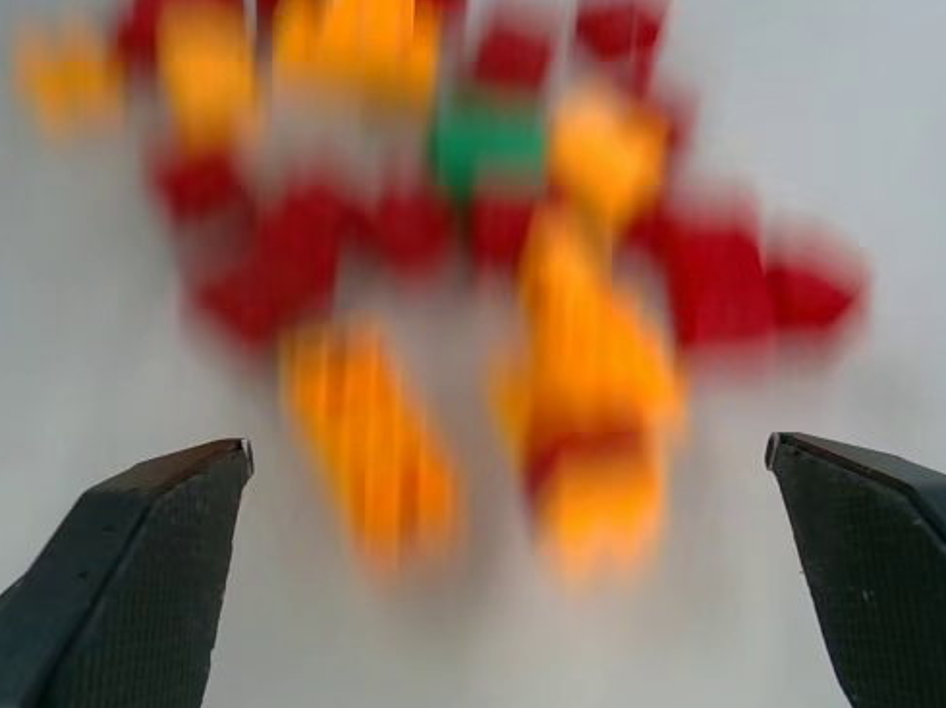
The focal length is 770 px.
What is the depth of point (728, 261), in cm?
25.3
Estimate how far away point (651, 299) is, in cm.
26.5
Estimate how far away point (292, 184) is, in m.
0.259
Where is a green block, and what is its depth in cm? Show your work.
Location: (499, 151)
Endpoints: (429, 150), (545, 150)
Size in the image = 545 − 429 = 116 px
Physical size ≈ 4.1 cm
Depth = focal length × physical size / size in the image = 770 × 4.1 / 116 = 27.2 cm
